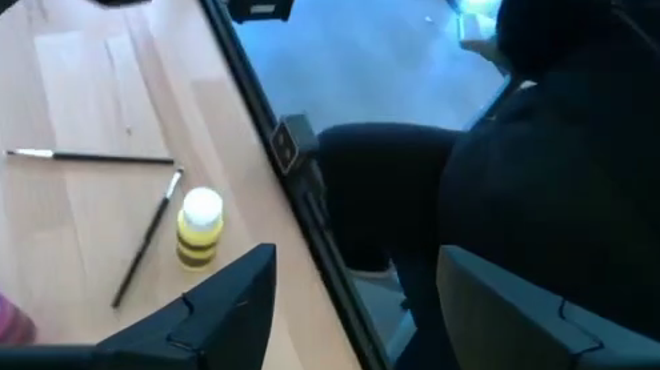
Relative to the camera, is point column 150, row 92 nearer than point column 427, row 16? yes
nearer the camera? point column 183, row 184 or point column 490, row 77 point column 183, row 184
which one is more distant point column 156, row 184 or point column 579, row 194 point column 579, row 194
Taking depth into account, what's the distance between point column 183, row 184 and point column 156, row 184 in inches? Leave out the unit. 1.0
